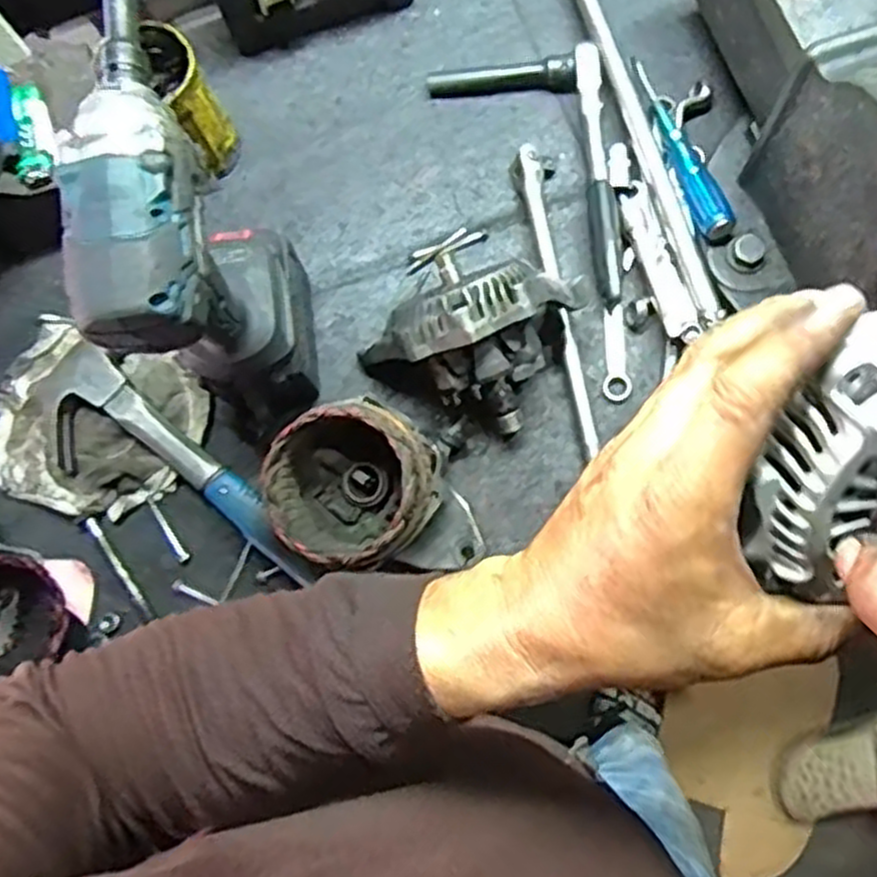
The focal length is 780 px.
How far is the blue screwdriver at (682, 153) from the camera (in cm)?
65.7
